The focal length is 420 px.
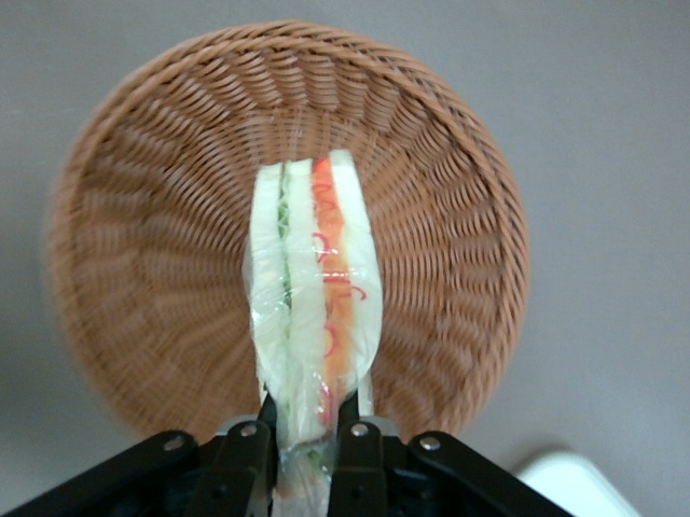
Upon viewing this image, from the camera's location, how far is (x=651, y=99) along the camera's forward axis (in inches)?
11.48

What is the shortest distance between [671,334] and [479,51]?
10.20 inches

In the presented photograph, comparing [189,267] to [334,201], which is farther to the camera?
[189,267]

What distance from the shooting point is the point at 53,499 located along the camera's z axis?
0.296 ft

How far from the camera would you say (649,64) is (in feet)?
0.94

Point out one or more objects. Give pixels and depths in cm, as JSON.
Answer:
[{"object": "basket", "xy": [140, 269], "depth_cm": 29.7}, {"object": "sandwich", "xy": [313, 312], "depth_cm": 13.9}]

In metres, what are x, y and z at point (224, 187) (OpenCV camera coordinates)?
(-0.084, -0.052, 0.286)

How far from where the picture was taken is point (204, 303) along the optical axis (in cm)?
30.0

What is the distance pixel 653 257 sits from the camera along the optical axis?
311mm

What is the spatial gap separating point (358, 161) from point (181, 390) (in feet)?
0.67

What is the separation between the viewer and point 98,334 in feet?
0.89

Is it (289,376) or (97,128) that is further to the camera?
(97,128)

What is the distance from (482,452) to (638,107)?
0.930 ft

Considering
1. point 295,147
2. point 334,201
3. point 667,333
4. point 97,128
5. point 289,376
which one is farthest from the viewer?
point 667,333

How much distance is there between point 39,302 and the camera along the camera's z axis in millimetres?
311

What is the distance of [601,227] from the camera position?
307 millimetres

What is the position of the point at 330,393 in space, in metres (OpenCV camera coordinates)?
(-0.005, 0.041, 0.131)

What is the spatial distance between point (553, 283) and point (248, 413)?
248 mm
